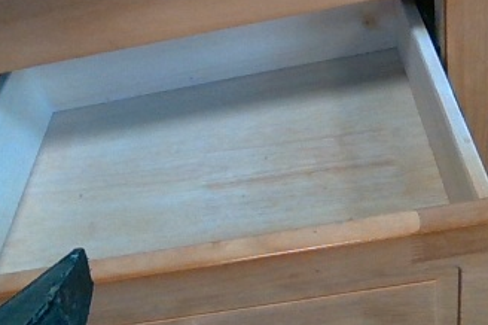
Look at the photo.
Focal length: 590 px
Wrist camera view: which way, up or down, to aim the gripper at the drawer at 319,312? -> Move the hand down.
Along the approach direction, how far is the drawer at 319,312 past the fingertips? No need to be exact. -> 5 inches more.
